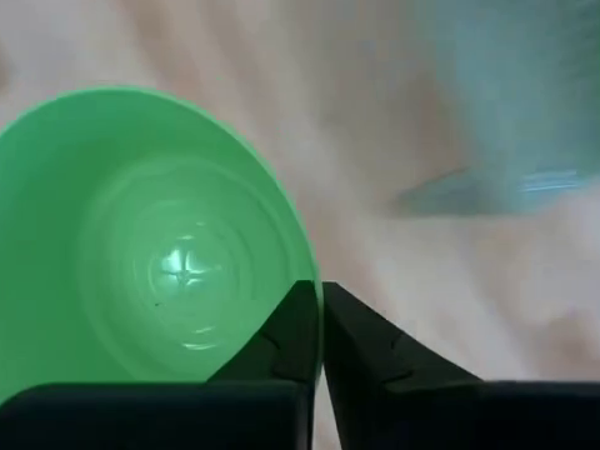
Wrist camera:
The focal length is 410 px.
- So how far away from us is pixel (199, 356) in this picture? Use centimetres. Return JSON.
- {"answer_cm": 14.9}
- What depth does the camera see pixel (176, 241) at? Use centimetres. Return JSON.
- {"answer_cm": 14.7}
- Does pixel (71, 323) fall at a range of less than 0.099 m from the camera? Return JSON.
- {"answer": false}
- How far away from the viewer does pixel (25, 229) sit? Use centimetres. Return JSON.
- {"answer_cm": 12.8}
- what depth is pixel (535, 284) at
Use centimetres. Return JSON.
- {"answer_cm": 32.0}
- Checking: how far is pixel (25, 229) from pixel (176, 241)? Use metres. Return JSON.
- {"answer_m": 0.049}
